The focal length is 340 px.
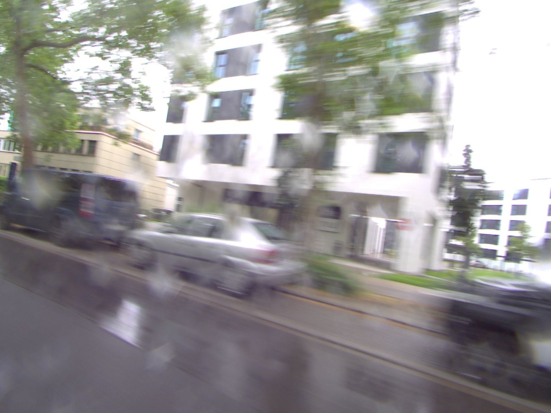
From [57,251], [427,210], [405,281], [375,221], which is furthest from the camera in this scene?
[375,221]

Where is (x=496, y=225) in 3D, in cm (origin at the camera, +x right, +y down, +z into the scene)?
(4647, 396, 7172)

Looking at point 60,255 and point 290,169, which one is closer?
point 60,255

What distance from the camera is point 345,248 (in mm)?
21580

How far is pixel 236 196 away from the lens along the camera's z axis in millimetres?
26712

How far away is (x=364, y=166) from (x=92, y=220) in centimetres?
1398

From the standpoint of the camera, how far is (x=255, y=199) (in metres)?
25.7

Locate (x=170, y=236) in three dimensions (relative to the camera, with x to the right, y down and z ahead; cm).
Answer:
(-223, 63, 716)

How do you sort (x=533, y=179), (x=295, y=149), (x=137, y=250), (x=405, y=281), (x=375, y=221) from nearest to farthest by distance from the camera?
(x=137, y=250) → (x=405, y=281) → (x=295, y=149) → (x=375, y=221) → (x=533, y=179)

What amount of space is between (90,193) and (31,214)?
2534 millimetres

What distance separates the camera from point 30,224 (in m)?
9.74

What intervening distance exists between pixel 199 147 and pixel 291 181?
1061 cm

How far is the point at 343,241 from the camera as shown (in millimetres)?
21657

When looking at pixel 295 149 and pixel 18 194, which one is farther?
pixel 295 149

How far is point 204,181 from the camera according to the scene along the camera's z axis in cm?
2849

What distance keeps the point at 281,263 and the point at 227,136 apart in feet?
61.1

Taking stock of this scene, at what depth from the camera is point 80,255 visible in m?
8.23

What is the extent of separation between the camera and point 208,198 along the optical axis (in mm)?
27953

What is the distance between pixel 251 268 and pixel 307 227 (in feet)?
9.94

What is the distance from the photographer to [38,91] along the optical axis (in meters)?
15.0

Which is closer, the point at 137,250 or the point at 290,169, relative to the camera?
the point at 137,250

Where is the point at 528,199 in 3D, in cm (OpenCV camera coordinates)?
(4920, -122, 6657)

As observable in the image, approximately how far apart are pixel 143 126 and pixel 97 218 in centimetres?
3245
